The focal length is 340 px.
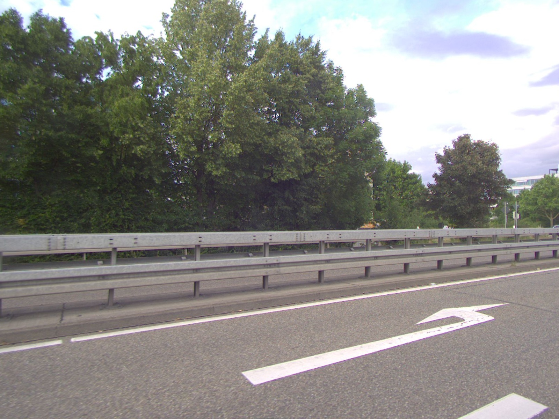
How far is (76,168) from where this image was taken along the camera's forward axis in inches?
652

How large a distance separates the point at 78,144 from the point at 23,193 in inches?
142

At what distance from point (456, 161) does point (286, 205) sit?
63.4ft

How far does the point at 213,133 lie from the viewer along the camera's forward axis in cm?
1467

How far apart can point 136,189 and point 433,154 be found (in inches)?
1069

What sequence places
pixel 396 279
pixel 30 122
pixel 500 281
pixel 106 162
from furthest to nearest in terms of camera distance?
pixel 106 162 → pixel 30 122 → pixel 500 281 → pixel 396 279

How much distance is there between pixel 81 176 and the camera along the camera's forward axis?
15.4 metres

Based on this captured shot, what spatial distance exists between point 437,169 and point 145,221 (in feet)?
88.2

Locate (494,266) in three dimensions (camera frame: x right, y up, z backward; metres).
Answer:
(5.74, -1.46, -9.34)

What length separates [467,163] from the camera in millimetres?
29296

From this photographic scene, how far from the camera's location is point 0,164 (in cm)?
1390

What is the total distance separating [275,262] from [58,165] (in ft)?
43.5

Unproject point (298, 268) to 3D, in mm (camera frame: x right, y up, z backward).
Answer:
(341, -1041, -6317)

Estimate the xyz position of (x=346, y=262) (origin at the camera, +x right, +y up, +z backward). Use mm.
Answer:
(1347, -1029, -7006)

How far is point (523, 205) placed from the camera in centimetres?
6802

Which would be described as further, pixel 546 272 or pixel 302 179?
pixel 302 179

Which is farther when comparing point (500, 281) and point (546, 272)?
point (546, 272)

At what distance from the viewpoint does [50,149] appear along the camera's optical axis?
14960 millimetres

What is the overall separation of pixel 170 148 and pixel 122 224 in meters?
4.24

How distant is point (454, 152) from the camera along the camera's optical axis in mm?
30879

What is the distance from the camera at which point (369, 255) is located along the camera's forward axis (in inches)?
293

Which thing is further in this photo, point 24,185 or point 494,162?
point 494,162

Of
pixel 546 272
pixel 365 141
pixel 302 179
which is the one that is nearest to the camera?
pixel 546 272
